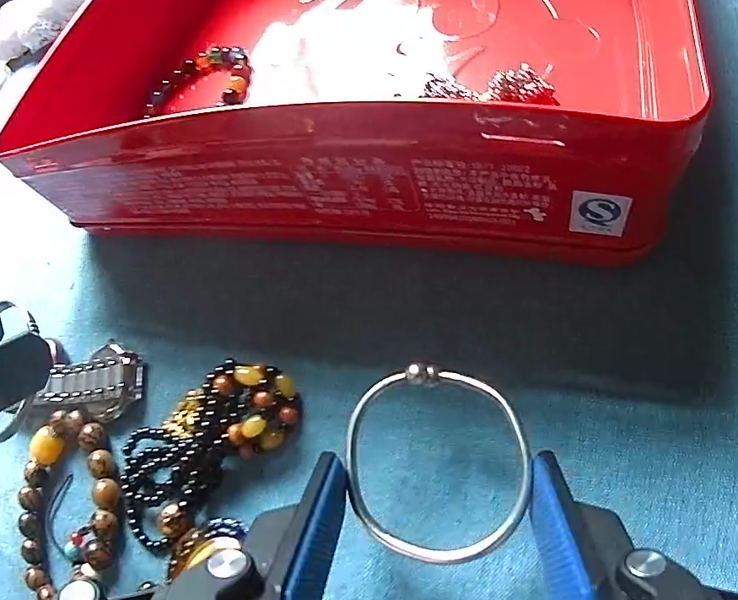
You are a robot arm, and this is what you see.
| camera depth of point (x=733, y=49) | 161 mm |
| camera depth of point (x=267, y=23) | 246 mm |
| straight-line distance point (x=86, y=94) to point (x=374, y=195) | 172 mm |
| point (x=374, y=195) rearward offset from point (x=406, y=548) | 24 mm |
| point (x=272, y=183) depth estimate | 149 mm |
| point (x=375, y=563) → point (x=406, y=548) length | 21 mm |
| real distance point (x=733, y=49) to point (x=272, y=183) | 195 mm |
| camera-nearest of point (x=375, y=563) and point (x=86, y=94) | Point (x=375, y=563) |
